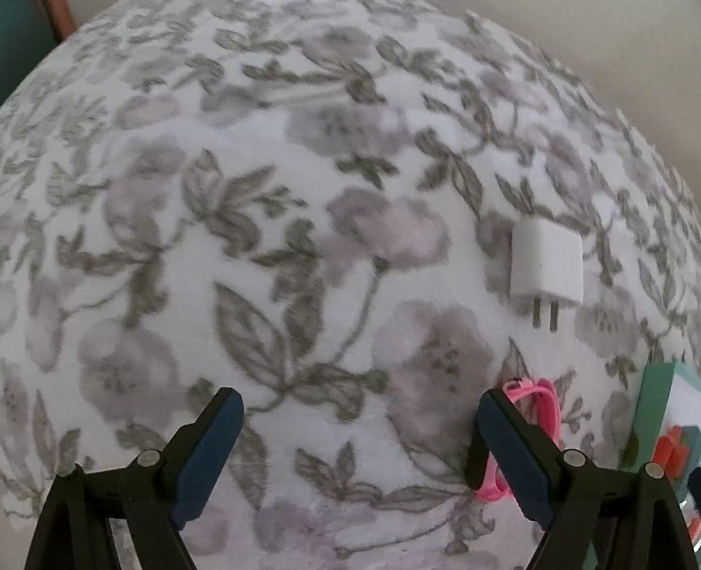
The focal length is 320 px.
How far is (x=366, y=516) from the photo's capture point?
12.6 centimetres

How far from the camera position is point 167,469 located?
60mm

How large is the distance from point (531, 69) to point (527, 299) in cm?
25.4

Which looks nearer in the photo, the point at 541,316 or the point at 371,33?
the point at 541,316

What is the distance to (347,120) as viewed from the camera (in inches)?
7.08

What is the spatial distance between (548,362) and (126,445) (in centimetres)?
23.6

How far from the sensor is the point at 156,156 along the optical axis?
0.170 metres

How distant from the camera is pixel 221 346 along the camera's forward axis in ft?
0.470

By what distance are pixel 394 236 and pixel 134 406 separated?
0.539 ft

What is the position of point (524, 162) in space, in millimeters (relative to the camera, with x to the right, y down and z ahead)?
(120, -87, 189)

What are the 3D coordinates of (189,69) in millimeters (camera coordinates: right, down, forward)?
(-133, -180, 199)

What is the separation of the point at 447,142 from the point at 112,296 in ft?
0.727

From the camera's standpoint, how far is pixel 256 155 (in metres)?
0.172

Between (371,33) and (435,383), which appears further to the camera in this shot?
(371,33)

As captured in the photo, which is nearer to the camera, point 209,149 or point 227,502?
point 227,502

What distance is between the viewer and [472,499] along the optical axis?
0.130 m

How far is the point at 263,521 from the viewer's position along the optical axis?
0.396 feet

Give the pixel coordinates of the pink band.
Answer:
(538, 406)
